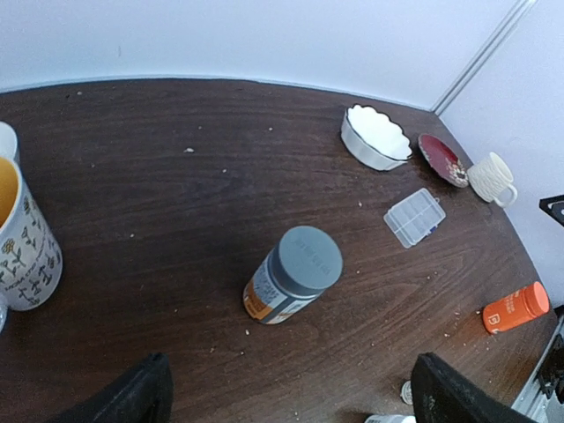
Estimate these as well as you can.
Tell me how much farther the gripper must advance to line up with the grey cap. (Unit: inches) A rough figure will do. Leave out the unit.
5

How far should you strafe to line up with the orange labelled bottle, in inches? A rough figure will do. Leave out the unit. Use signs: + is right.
+14

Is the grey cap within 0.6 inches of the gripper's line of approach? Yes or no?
No

